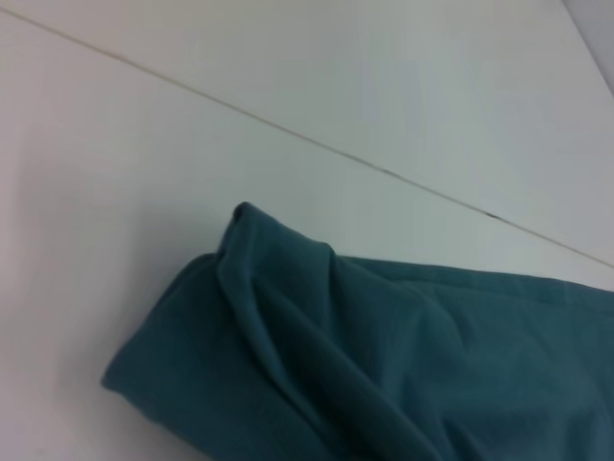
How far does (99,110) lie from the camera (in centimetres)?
25.2

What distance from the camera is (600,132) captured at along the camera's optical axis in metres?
0.755

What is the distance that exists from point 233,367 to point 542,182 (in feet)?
1.326

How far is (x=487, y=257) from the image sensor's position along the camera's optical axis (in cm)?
40.3

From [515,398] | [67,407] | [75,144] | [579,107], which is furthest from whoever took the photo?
[579,107]

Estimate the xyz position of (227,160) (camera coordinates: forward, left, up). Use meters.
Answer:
(0.287, 0.038, 0.034)

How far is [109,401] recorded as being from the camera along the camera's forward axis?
193 millimetres

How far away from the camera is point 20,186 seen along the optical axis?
0.693ft

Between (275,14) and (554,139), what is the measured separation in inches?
14.40

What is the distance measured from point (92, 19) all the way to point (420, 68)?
292 millimetres

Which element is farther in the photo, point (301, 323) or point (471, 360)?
point (471, 360)

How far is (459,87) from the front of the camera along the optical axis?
52.6 cm

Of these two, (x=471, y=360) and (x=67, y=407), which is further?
(x=471, y=360)

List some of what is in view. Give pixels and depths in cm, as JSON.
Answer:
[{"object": "shirt", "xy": [386, 368], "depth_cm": 27.5}]

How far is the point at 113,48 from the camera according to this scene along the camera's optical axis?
0.276 meters

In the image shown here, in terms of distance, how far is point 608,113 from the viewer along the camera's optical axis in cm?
83.3

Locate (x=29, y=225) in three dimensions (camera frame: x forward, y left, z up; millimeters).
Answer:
(206, 96, 2)
